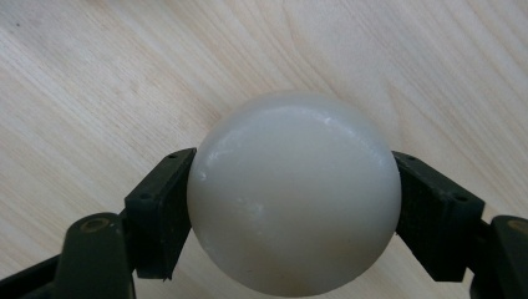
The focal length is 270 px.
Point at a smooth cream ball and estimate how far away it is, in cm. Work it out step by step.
Location: (294, 193)
Opposite edges: (188, 194), (400, 194)
Span in pixels = 400 - 188 = 212 px
Real span ≈ 6.2 cm
Depth = focal length × real span / span in pixels = 270 × 6.2 / 212 = 7.9 cm
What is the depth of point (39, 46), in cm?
12.6
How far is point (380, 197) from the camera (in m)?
0.076
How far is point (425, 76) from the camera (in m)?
0.132
